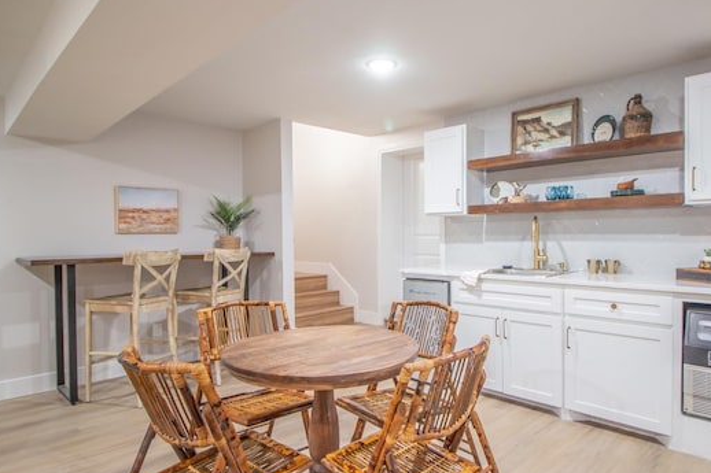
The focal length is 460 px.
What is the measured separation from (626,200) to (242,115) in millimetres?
3261

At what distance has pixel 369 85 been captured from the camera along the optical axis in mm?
3461

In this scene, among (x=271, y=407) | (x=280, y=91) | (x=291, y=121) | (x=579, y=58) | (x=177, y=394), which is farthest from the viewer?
(x=291, y=121)

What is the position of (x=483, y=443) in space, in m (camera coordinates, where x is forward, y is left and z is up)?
(1.62, -0.47, -0.75)

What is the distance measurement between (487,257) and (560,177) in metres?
0.90

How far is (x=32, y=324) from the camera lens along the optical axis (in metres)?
3.74

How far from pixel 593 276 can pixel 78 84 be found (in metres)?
3.28

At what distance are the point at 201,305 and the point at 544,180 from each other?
3.27m

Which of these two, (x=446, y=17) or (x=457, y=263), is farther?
(x=457, y=263)

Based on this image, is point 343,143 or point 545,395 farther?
point 343,143

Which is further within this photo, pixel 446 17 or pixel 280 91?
pixel 280 91

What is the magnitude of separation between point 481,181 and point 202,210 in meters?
2.70

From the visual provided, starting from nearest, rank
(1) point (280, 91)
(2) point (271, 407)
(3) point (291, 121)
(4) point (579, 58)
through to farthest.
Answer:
(2) point (271, 407) < (4) point (579, 58) < (1) point (280, 91) < (3) point (291, 121)

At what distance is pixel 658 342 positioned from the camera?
2.45m

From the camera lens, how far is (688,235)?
2838 mm

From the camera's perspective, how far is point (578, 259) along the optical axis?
3.37 meters

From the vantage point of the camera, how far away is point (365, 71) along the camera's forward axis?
10.4ft

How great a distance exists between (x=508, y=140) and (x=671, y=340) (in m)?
2.03

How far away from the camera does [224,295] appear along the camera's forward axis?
385 cm

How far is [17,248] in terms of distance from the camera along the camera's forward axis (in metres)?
3.71

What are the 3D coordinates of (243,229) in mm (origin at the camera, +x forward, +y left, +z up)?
(4916, 1158, 65)

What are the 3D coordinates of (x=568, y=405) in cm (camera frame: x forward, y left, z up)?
(281, -136, -108)

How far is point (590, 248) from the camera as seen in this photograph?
331 centimetres
